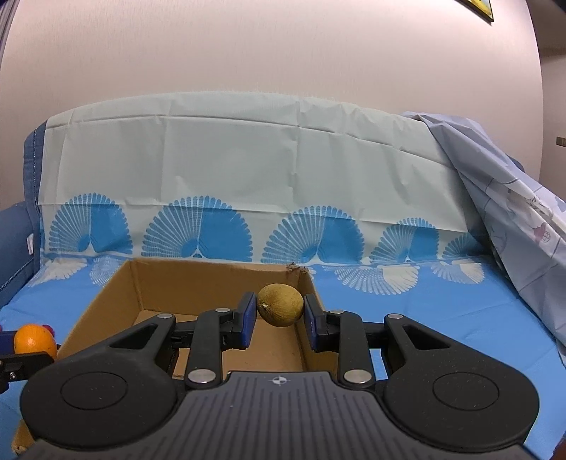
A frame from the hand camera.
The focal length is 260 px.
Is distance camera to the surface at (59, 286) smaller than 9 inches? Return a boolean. false
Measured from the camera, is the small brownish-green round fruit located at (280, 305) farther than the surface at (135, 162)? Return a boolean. false
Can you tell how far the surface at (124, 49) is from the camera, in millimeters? Roughly 579 millimeters.
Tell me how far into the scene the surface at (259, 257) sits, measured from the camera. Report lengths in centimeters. Maybe 66.4 centimeters.
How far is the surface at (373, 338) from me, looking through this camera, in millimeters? The depth is 87 millimeters.
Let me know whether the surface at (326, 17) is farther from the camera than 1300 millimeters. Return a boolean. false
